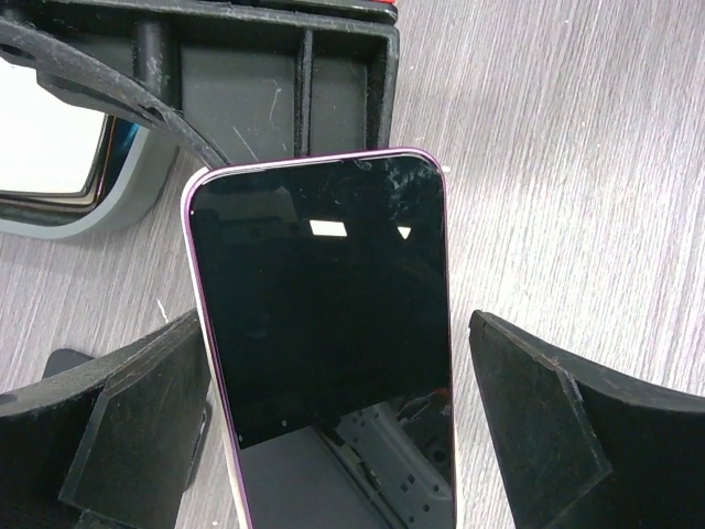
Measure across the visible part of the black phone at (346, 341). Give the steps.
Real size ≈ 6.8 cm
Edges: (206, 347), (449, 338)
Size in the image = √((449 − 206)² + (347 − 338)²) = 243 px
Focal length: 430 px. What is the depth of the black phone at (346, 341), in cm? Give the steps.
Distance from the camera = focal length × real size ÷ size in the image = 430 × 6.8 ÷ 243 = 12.0 cm
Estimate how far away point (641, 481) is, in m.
0.064
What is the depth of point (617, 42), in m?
0.294
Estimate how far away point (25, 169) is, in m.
0.295
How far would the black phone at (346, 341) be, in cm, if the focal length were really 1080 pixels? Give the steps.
Distance from the camera = focal length × real size ÷ size in the image = 1080 × 6.8 ÷ 243 = 30.2 cm
